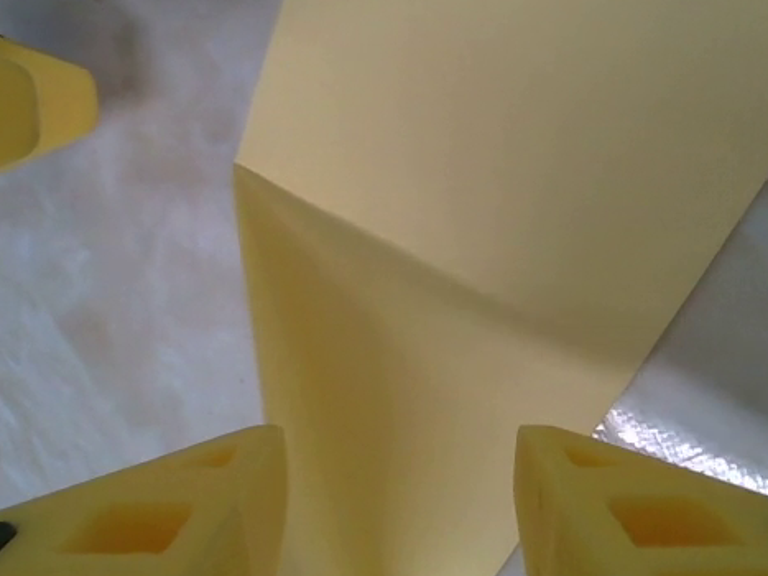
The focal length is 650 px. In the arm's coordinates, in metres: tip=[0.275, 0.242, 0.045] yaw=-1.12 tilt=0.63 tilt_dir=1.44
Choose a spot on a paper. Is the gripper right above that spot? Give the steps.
Paper: at (563, 91)
Going straight down, the gripper lands at: (506, 371)
Gap right in the picture ~ 0.010 m
Gap up in the picture ~ 0.054 m
Picture right, in the arm's axes = (cos(yaw), sin(yaw)) = (cos(-1.12), sin(-1.12)) = (0.436, -0.900)
Picture up, in the arm's axes = (-sin(yaw), cos(yaw)) = (0.900, 0.436)
Move = gap right * picture right + gap up * picture up = 0.010 * (0.436, -0.900) + 0.054 * (0.900, 0.436) = (0.053, 0.015) m
Goal = tip + move = (0.275, 0.242) + (0.053, 0.015) = (0.328, 0.257) m
Length of the move = sqrt(0.053**2 + 0.015**2) = 0.055 m
Lined up (within 0.02 m)? 0.055 >= 0.02, so no
